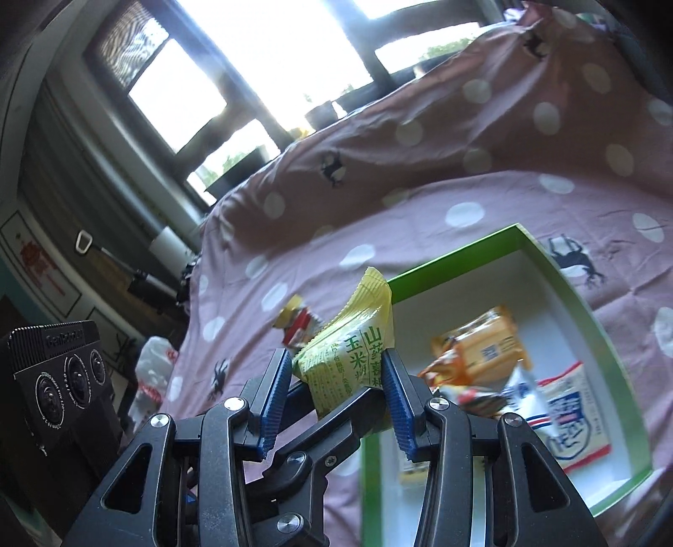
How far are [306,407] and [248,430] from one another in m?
0.06

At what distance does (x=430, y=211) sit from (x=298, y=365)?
40.1 centimetres

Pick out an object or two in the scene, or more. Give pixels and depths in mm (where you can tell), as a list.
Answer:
- orange packet [483,349]: 197 mm
- yellow-green snack packet [348,358]: 109 mm
- bedspread [420,235]: 401 mm
- green box [462,252]: 241 mm
- white-and-blue packet [572,412]

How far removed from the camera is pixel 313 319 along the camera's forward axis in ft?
1.21

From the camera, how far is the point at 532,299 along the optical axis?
21.8 centimetres

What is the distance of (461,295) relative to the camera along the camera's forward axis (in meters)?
0.27

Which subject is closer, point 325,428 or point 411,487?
point 325,428

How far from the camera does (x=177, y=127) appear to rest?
3.375 feet

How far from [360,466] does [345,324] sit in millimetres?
114

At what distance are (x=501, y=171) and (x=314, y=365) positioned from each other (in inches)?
18.81

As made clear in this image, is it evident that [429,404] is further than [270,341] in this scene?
No

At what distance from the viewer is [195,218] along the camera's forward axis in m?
1.32

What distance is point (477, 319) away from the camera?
0.730 ft

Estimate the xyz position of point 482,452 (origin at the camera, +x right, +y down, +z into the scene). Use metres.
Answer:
(0.047, 0.053, 0.060)

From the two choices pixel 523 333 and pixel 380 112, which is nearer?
pixel 523 333

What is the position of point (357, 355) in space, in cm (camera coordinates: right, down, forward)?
(1.0, 2.9, 11.0)

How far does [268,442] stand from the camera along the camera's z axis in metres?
0.07

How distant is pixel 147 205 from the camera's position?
115.6 cm
